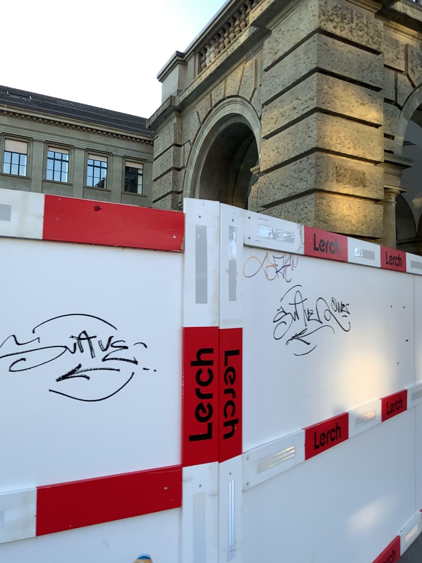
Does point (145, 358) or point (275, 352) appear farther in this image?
point (275, 352)

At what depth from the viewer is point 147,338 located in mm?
1691

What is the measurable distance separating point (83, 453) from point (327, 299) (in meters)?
1.49

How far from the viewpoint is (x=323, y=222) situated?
2.66 metres

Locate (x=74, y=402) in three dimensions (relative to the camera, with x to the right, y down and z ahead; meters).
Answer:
(-0.45, 0.42, 1.55)

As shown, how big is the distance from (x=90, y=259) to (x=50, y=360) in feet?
1.17

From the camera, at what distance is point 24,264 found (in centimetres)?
150

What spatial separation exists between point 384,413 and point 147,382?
197cm

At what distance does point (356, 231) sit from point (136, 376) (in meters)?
1.68

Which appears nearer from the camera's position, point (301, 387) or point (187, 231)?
point (187, 231)

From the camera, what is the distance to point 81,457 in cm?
155

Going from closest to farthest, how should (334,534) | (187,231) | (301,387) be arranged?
(187,231)
(301,387)
(334,534)

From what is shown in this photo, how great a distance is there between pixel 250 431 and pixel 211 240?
0.84m

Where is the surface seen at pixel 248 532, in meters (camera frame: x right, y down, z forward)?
(0.16, 1.06, 1.92)

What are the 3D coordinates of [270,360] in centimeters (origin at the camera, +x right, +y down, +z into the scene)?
(27, 38, 208)

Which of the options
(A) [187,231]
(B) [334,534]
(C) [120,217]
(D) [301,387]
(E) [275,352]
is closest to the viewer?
(C) [120,217]

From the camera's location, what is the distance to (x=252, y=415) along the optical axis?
2.00 m

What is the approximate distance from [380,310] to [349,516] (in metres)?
1.25

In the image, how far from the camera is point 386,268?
3033 mm

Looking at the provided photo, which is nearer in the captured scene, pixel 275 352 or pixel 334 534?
pixel 275 352

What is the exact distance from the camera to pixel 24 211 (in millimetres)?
1479

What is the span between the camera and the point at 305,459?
7.41 feet

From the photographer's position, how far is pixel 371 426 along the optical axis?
2.92 metres
